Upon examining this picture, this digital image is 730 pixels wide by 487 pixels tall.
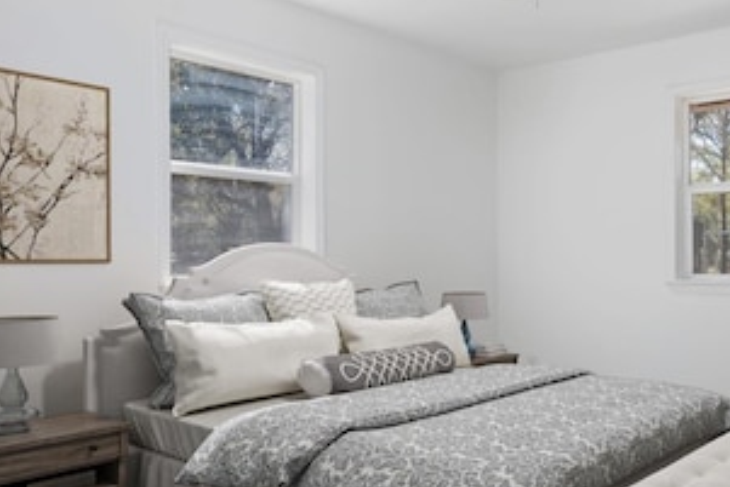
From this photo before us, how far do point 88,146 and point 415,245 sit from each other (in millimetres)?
2169

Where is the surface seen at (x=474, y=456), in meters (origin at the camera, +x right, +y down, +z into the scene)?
(0.32, 0.62, 2.10)

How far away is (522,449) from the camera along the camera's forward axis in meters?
2.17

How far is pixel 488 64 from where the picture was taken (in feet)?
18.1

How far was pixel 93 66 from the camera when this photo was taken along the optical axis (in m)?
3.68

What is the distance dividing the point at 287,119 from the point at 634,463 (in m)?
2.98

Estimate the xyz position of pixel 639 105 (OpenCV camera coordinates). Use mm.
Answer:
(1875, -945, 4830)

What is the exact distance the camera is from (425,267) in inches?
201

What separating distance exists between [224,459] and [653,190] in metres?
3.43

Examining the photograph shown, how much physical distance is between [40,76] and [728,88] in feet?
12.4

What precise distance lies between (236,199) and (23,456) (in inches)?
72.3

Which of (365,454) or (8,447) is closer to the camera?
(365,454)

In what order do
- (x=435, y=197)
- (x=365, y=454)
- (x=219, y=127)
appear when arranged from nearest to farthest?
(x=365, y=454) → (x=219, y=127) → (x=435, y=197)

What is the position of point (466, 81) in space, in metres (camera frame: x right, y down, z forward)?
(0.78, -1.20, 5.47)

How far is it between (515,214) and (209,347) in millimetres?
3068

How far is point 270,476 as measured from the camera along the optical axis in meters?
2.32

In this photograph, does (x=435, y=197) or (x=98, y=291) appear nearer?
(x=98, y=291)

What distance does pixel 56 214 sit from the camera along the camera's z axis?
355cm

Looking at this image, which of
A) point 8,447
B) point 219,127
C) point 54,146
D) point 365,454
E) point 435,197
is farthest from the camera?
point 435,197

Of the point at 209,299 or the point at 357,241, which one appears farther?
the point at 357,241

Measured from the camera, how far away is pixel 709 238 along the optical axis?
4.57 metres

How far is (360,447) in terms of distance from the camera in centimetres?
226

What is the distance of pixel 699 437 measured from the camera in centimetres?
271
